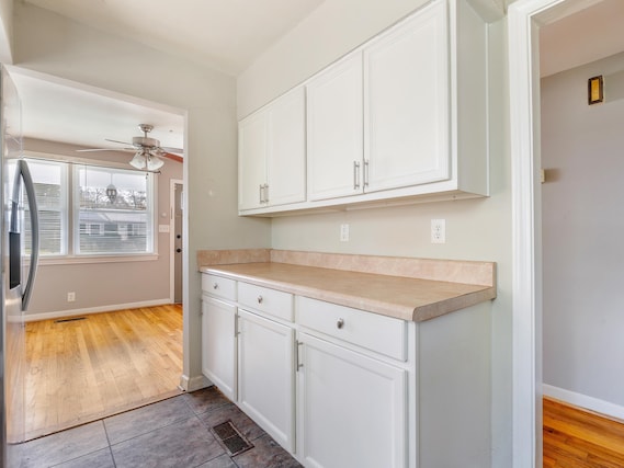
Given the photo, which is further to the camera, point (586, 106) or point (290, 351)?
point (586, 106)

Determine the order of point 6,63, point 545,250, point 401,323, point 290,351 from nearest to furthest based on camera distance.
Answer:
1. point 401,323
2. point 290,351
3. point 6,63
4. point 545,250

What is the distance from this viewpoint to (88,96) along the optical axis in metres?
3.00

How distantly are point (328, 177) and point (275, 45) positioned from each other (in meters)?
1.15

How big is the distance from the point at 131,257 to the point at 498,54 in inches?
204

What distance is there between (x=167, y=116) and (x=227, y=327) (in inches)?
98.6

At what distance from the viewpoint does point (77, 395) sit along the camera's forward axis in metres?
2.33

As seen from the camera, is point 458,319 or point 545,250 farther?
point 545,250

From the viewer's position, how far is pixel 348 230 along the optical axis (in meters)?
2.10

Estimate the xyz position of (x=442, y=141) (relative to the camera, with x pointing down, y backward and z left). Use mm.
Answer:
(-370, -1254, -526)

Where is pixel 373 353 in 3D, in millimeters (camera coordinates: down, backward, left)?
(428, -1128, -221)

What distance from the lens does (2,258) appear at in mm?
1107

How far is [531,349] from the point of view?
4.23 feet

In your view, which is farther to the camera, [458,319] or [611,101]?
[611,101]

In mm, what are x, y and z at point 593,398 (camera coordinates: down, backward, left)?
(1078, -2001, -1849)

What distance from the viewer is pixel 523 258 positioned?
1.29m

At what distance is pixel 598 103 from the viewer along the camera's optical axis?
2002 millimetres

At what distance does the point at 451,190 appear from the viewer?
49.6 inches

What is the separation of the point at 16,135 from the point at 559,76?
320 cm

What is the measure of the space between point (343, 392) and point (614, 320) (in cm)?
193

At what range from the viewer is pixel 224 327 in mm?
2116

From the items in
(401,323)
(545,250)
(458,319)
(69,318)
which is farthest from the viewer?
(69,318)

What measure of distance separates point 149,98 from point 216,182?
0.72 metres
